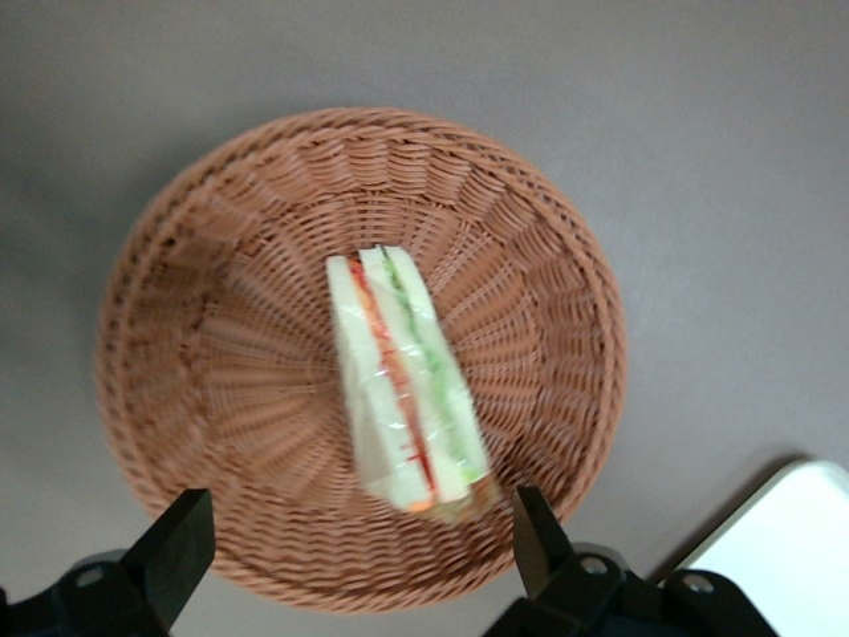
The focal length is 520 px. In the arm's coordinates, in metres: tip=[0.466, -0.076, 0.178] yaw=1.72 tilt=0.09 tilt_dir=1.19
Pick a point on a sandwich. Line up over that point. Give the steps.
Sandwich: at (402, 382)
Spot straight below the gripper: (387, 402)
Offset right in the image ≈ 0.007 m
Offset up in the image ≈ 0.007 m
Image right, in the arm's axes = (cos(yaw), sin(yaw)) = (cos(1.72), sin(1.72)) = (-0.149, 0.989)
Image up, in the arm's axes = (-sin(yaw), cos(yaw)) = (-0.989, -0.149)
Move = offset right × image right + offset up × image up = 0.007 × (-0.149, 0.989) + 0.007 × (-0.989, -0.149) = (-0.008, 0.006) m
Goal = tip + move = (0.466, -0.076) + (-0.008, 0.006) = (0.458, -0.070) m
Distance to move = √((-0.008)² + 0.006²) = 0.010 m
Lined up before moving (within 0.02 m)? 0.010 < 0.02, so yes
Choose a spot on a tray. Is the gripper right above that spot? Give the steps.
Tray: at (784, 552)
Spot straight below the gripper: (387, 402)
Offset right in the image ≈ 0.305 m
Offset up in the image ≈ -0.177 m
Image right, in the arm's axes = (cos(yaw), sin(yaw)) = (cos(1.72), sin(1.72)) = (-0.149, 0.989)
Image up, in the arm's axes = (-sin(yaw), cos(yaw)) = (-0.989, -0.149)
Move = offset right × image right + offset up × image up = 0.305 × (-0.149, 0.989) + (-0.177) × (-0.989, -0.149) = (0.130, 0.328) m
Goal = tip + move = (0.466, -0.076) + (0.130, 0.328) = (0.596, 0.252) m
Distance to move = √(0.130² + 0.328²) = 0.353 m
Lined up (within 0.02 m)? 0.353 ≥ 0.02, so no
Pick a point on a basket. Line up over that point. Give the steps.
Basket: at (212, 360)
Spot straight below the gripper: (387, 402)
Offset right in the image ≈ -0.106 m
Offset up in the image ≈ 0.001 m
Image right, in the arm's axes = (cos(yaw), sin(yaw)) = (cos(1.72), sin(1.72)) = (-0.149, 0.989)
Image up, in the arm's axes = (-sin(yaw), cos(yaw)) = (-0.989, -0.149)
Move = offset right × image right + offset up × image up = -0.106 × (-0.149, 0.989) + 0.001 × (-0.989, -0.149) = (0.015, -0.105) m
Goal = tip + move = (0.466, -0.076) + (0.015, -0.105) = (0.481, -0.181) m
Distance to move = √(0.015² + (-0.105)²) = 0.106 m
Lined up before moving (within 0.02 m)? 0.106 ≥ 0.02, so no
